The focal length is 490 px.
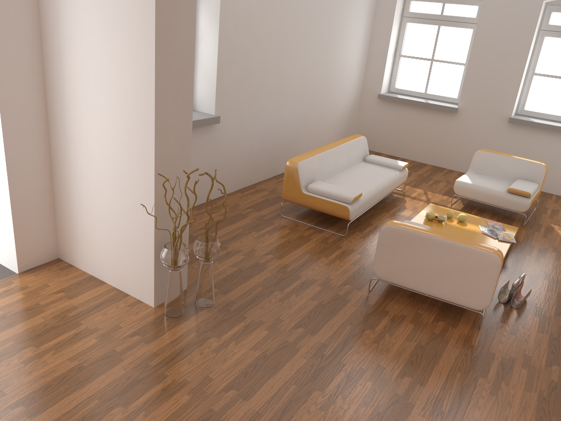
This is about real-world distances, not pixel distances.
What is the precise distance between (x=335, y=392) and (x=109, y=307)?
1.71 meters

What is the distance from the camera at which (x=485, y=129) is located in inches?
298

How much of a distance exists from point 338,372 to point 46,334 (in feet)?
6.26

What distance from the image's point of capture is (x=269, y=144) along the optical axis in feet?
21.0

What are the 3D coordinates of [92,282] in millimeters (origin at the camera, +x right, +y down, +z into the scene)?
(-1467, 559, 3797)

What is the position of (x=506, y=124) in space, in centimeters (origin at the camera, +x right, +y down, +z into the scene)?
(344, -131, 739)

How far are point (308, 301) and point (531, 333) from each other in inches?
68.0

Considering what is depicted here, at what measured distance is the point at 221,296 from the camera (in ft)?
12.4

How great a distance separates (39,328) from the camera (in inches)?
127

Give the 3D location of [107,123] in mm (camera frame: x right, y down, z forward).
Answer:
(-1178, -594, 3301)

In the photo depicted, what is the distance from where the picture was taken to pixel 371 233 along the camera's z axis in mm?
5223

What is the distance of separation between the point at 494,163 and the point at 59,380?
18.9 feet

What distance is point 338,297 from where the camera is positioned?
155 inches

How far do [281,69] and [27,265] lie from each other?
3786mm

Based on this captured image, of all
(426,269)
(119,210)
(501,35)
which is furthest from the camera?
(501,35)

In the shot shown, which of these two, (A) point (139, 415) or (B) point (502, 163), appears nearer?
(A) point (139, 415)

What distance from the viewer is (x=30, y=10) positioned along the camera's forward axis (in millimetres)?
3320

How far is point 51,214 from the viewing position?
3912 millimetres

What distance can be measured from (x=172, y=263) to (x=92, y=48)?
1503 mm

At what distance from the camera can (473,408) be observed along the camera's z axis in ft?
9.60

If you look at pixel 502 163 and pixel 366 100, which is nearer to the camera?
pixel 502 163

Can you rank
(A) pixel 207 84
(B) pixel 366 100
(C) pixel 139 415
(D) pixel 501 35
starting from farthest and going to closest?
1. (B) pixel 366 100
2. (D) pixel 501 35
3. (A) pixel 207 84
4. (C) pixel 139 415

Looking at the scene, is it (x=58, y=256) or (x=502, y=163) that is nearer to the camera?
(x=58, y=256)
